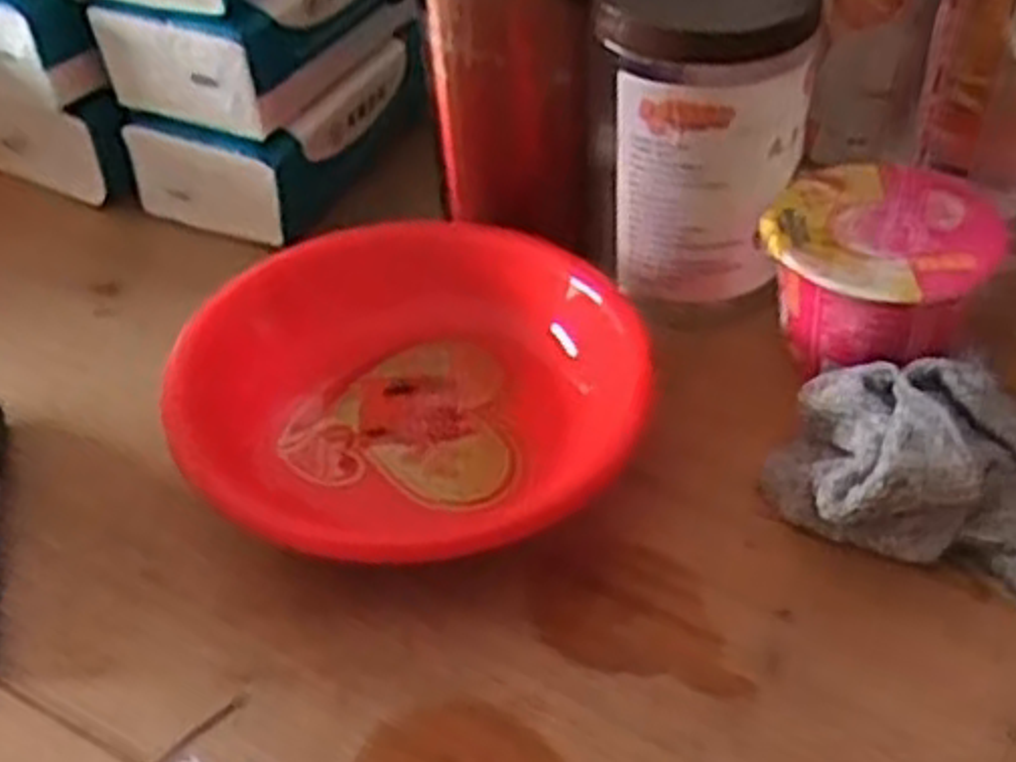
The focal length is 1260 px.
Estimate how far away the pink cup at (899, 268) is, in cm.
56.4
